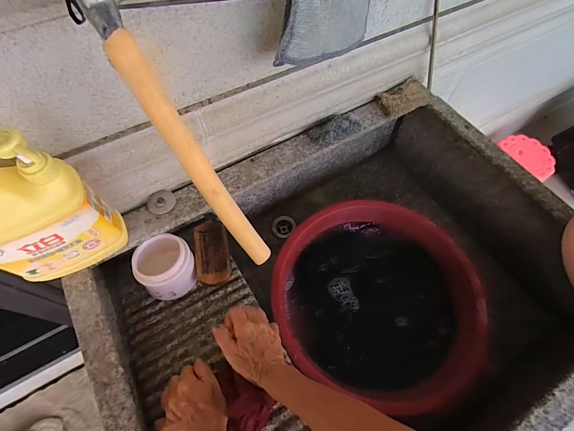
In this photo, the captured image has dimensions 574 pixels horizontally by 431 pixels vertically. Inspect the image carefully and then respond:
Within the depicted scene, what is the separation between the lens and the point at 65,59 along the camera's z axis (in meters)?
0.32

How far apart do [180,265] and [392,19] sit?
541mm

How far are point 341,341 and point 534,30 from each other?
104.7 centimetres

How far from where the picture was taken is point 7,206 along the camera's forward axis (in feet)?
1.06

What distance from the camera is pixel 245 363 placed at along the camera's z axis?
0.40 m

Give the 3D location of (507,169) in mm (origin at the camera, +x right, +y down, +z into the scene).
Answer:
(411, -86, 578)

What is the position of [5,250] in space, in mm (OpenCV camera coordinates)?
(-326, 41, 359)

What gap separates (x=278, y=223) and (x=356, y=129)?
0.959 ft

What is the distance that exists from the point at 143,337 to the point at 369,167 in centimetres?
65.8

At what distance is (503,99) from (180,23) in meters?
1.22

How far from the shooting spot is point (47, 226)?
1.196 ft

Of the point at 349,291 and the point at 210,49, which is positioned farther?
the point at 349,291

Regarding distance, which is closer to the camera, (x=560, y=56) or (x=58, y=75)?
(x=58, y=75)

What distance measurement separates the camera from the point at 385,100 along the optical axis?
63.8 centimetres

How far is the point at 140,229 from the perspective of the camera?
0.52 meters

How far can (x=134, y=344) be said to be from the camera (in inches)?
20.18

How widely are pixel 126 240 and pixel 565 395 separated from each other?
2.161 ft

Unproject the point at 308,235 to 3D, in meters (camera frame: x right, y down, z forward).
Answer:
(0.044, 0.040, 0.638)

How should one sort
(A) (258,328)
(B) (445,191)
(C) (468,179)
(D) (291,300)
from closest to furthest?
(A) (258,328) < (D) (291,300) < (C) (468,179) < (B) (445,191)

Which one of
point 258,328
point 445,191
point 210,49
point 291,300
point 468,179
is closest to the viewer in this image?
point 210,49

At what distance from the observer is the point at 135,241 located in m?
0.51

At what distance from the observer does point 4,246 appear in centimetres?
35.7

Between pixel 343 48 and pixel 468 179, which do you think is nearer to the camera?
pixel 343 48
